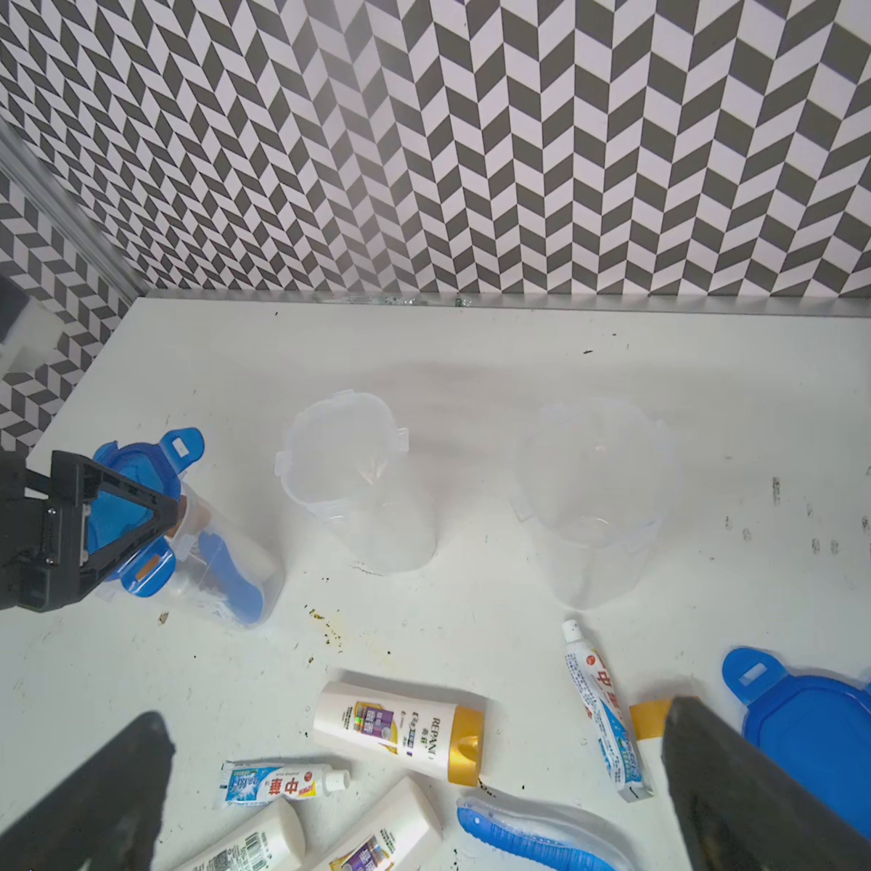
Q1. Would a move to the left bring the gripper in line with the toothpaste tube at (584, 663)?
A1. no

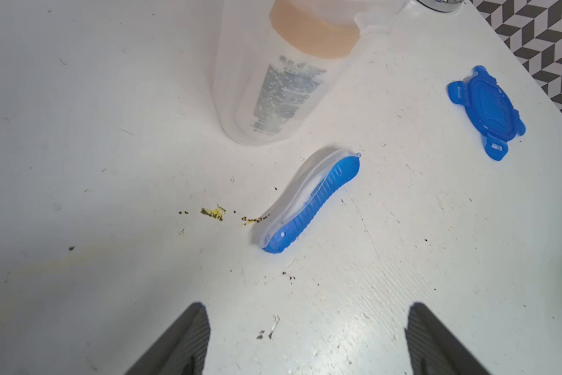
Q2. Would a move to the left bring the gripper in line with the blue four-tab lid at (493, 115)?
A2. no

